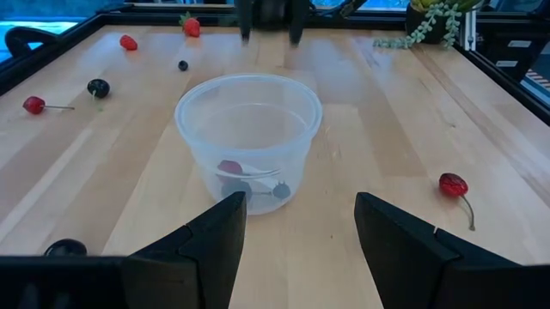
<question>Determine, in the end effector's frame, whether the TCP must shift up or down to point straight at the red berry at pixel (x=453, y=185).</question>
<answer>down</answer>
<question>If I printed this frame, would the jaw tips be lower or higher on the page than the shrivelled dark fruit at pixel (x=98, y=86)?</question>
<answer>lower</answer>
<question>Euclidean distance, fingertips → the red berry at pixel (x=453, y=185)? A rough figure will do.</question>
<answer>0.20 m</answer>
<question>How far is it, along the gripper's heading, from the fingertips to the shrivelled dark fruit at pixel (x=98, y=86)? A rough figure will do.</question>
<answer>0.27 m</answer>
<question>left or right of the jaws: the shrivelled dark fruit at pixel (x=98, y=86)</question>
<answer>left</answer>
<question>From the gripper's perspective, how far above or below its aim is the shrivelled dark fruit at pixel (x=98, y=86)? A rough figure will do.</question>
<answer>0.02 m up</answer>
